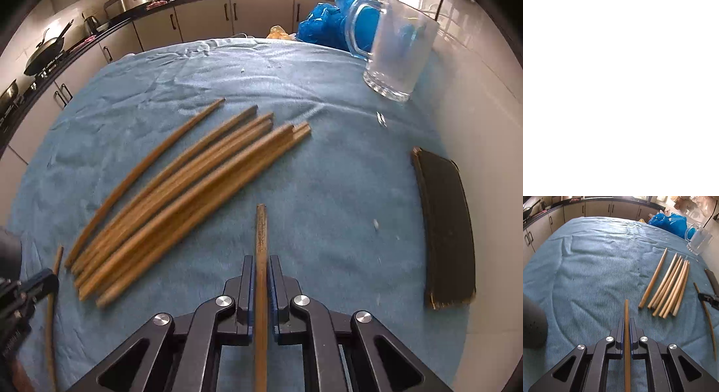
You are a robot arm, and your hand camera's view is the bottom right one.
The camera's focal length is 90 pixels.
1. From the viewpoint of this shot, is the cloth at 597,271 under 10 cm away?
no
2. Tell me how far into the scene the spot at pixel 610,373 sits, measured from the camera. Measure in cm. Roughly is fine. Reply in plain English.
The spot at pixel 610,373 lies at roughly 9 cm from the camera.
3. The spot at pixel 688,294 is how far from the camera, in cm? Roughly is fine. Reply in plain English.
The distance from the camera to the spot at pixel 688,294 is 18 cm.
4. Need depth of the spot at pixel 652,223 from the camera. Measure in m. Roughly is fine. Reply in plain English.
From the lens, the spot at pixel 652,223 is about 0.54 m away.
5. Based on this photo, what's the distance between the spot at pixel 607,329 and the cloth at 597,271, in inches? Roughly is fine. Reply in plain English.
The straight-line distance between the spot at pixel 607,329 and the cloth at 597,271 is 4 in.
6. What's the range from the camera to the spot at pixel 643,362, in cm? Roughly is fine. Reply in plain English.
The spot at pixel 643,362 sits 10 cm from the camera.
